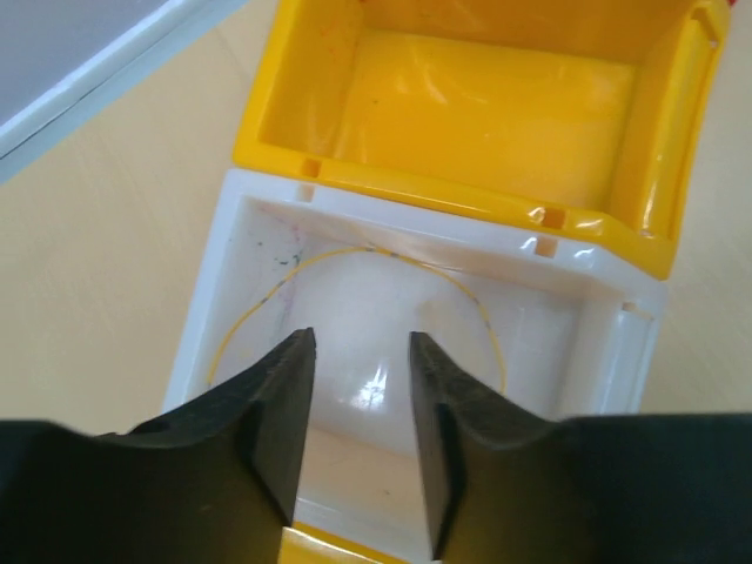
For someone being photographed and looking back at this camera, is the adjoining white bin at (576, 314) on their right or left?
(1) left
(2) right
(1) left
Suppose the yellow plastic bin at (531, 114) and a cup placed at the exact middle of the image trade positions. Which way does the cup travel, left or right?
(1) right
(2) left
(1) right
